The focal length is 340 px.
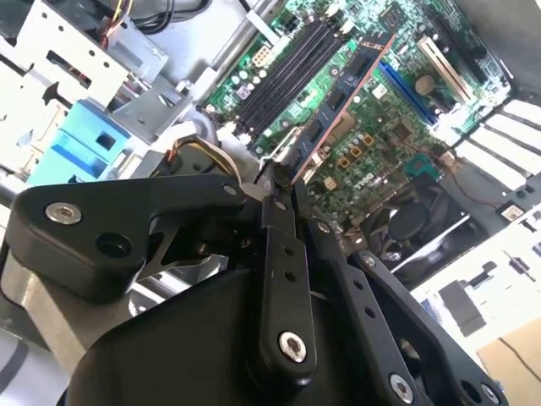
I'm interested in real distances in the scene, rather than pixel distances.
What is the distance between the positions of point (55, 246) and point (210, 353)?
0.116 feet

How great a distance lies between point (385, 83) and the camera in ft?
1.171

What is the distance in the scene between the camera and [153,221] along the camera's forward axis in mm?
86

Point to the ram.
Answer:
[340,110]

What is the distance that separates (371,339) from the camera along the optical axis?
7.2 centimetres

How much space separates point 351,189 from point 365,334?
1.172 feet

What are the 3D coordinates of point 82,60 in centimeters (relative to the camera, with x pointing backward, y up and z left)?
(-20.9, 9.0, 11.8)

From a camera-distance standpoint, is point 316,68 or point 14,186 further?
point 316,68

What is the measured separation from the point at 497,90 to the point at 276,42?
0.245m

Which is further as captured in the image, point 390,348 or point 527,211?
point 527,211

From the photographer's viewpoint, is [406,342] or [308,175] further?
[308,175]

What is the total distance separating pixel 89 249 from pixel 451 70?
0.379m

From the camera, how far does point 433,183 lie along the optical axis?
1.082 feet

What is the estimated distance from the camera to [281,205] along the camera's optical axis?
125 mm

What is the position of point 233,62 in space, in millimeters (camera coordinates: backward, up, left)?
(-354, 149, 38)

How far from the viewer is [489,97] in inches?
14.31

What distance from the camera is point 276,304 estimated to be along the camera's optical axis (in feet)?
0.233

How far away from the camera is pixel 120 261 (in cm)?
6.6
